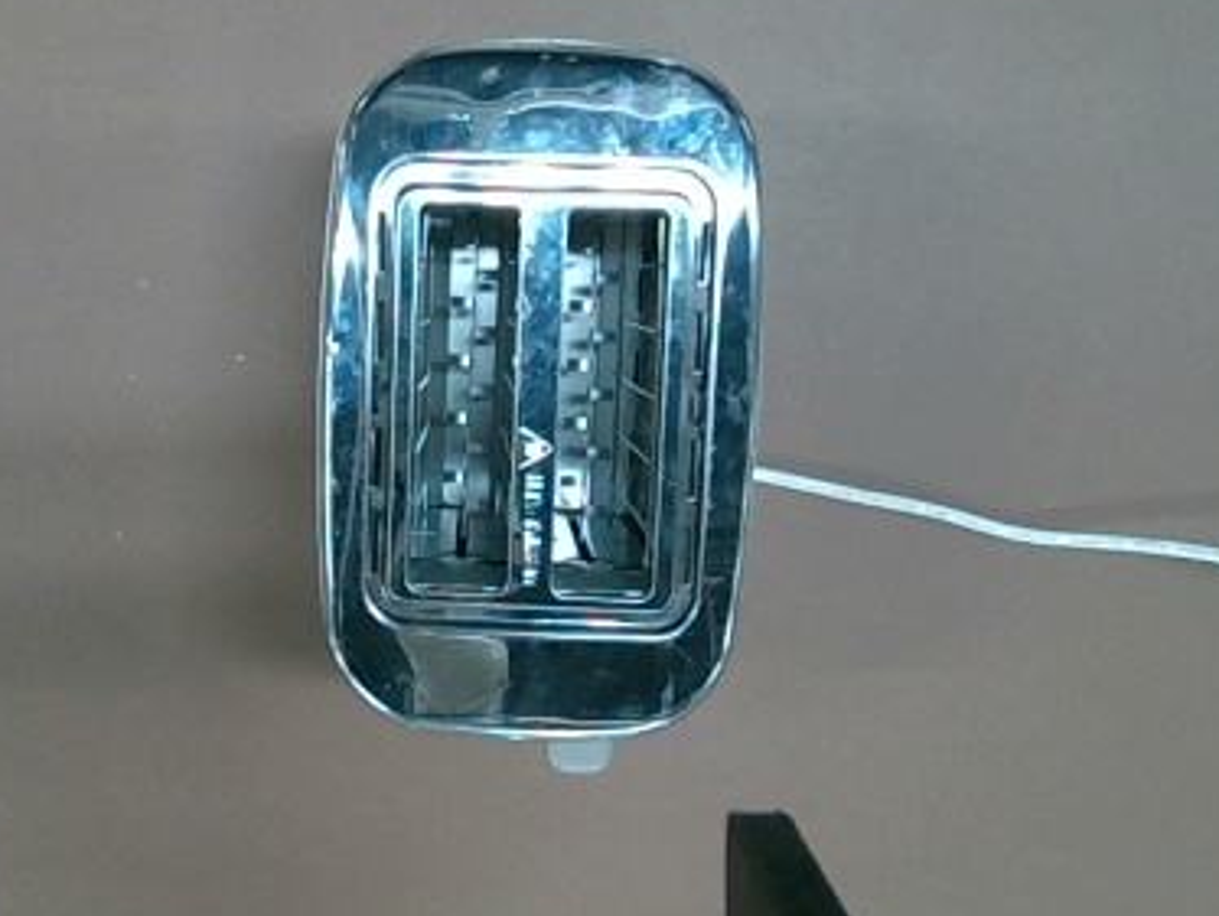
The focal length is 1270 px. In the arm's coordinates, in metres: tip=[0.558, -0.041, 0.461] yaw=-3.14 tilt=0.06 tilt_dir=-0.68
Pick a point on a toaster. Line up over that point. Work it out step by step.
Toaster: at (549, 441)
Where the gripper would land: (444, 471)
Error right in the picture ≈ 0.038 m
Error up in the picture ≈ 0.016 m
Picture right, in the arm's axes = (cos(yaw), sin(yaw)) = (cos(-3.14), sin(-3.14)) = (-1.000, -0.002)
Picture up, in the arm's axes = (-sin(yaw), cos(yaw)) = (0.002, -1.000)
Move = error right × picture right + error up × picture up = 0.038 × (-1.000, -0.002) + 0.016 × (0.002, -1.000) = (-0.038, -0.016) m
Target = tip + move = (0.558, -0.041) + (-0.038, -0.016) = (0.520, -0.057) m
Length of the move = √((-0.038)² + (-0.016)²) = 0.041 m
Lined up already (within 0.02 m)? 0.041 ≥ 0.02, so no
